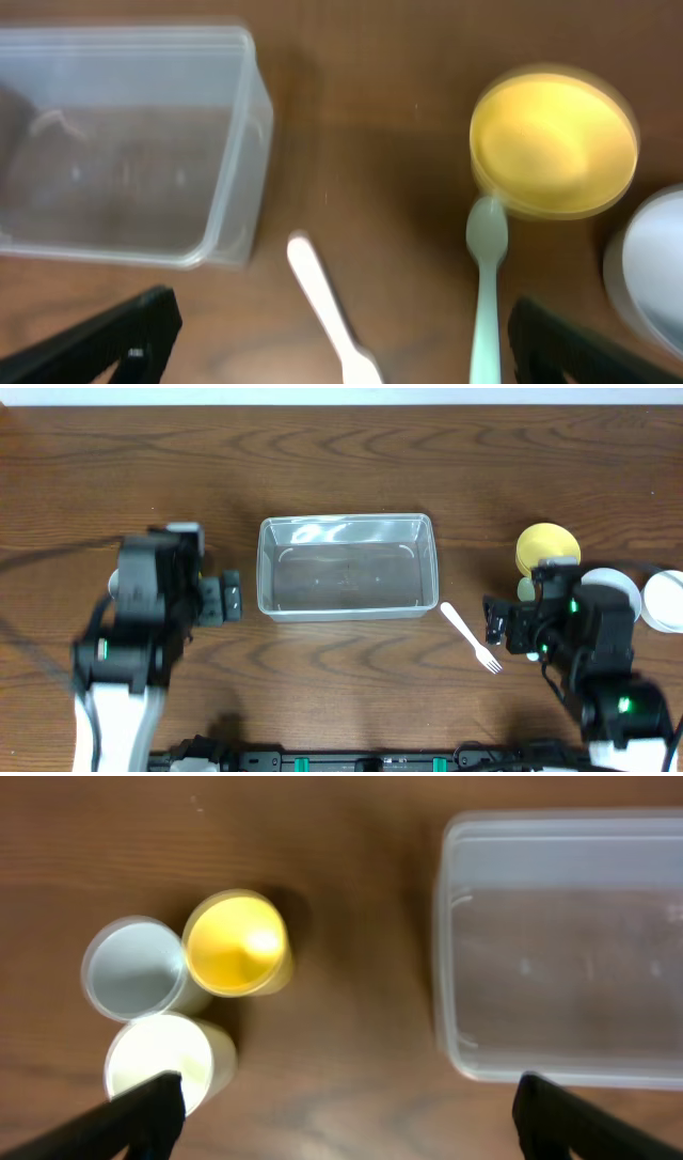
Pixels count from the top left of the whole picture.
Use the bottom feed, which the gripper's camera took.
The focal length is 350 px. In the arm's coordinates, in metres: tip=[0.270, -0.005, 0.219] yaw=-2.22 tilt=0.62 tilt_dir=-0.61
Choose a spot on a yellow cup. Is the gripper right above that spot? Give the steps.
Yellow cup: pixel (237, 945)
Where the gripper would land: (349, 1044)
Gap right in the picture ≈ -0.105 m
Gap up in the picture ≈ 0.090 m
Picture right, in the arm's axes = (cos(yaw), sin(yaw)) = (cos(-2.22), sin(-2.22)) = (-0.605, -0.797)
Picture up, in the arm's axes = (-sin(yaw), cos(yaw)) = (0.797, -0.605)
Move = gap right * picture right + gap up * picture up = -0.105 * (-0.605, -0.797) + 0.090 * (0.797, -0.605) = (0.135, 0.029) m
Goal = tip + move = (0.270, -0.005) + (0.135, 0.029) = (0.405, 0.024) m
Distance to move = sqrt(0.135^2 + 0.029^2) = 0.138 m
Lined up (within 0.02 m)? 0.138 >= 0.02, so no
